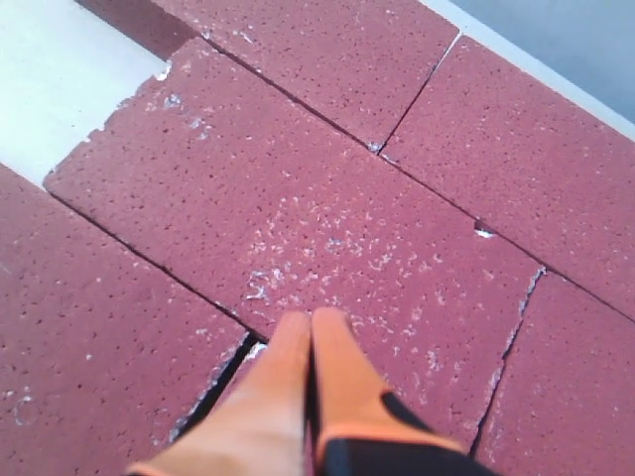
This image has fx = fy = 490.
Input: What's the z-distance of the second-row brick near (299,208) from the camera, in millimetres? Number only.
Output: 254
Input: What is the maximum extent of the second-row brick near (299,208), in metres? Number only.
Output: 0.23
